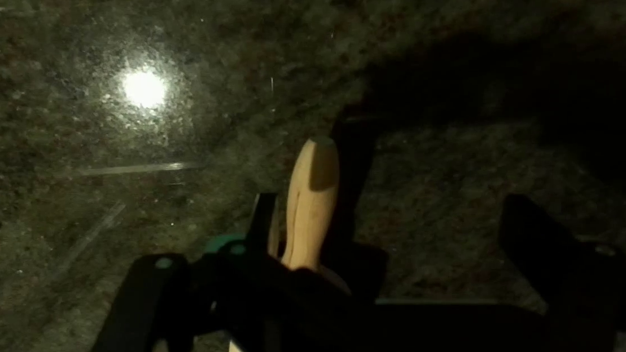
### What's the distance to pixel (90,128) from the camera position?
0.225 m

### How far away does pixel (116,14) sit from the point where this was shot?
0.200 m

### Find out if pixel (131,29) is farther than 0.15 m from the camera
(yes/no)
Yes

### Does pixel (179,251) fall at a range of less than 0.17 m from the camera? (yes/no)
No

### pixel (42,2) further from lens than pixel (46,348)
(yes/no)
No

